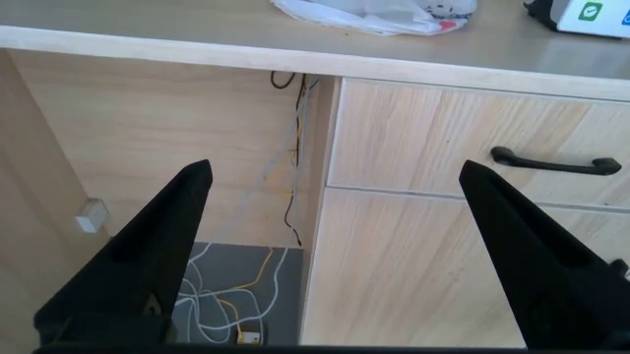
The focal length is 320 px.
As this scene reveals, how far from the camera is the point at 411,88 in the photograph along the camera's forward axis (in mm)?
286

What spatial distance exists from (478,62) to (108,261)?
304 mm

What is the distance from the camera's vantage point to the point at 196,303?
1.073 m

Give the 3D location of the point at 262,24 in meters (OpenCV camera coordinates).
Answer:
(-0.050, -0.152, 0.314)

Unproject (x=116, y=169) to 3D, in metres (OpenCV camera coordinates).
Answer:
(-0.614, -0.039, 1.011)

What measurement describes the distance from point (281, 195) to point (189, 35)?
79.0cm

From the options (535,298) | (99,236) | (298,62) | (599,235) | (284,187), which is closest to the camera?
(535,298)

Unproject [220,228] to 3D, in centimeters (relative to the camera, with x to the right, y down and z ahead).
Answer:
(-34.0, 16.8, 117.9)

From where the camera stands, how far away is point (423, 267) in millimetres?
470

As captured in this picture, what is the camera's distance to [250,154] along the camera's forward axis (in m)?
0.950

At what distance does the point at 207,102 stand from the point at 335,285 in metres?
0.588

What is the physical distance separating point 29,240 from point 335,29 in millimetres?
1021

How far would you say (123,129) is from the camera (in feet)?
2.988

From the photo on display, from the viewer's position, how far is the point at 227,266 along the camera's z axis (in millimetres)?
1159

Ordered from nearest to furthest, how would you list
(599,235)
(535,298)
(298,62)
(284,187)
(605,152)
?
(535,298)
(298,62)
(605,152)
(599,235)
(284,187)

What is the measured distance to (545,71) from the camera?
0.908 feet

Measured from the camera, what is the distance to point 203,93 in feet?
2.725

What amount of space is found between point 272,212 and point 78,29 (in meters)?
0.869

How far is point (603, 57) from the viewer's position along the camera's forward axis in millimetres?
318

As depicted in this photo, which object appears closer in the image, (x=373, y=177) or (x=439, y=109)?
(x=439, y=109)

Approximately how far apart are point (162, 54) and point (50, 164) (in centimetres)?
89.8

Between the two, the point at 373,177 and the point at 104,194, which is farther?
the point at 104,194

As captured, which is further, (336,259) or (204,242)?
(204,242)
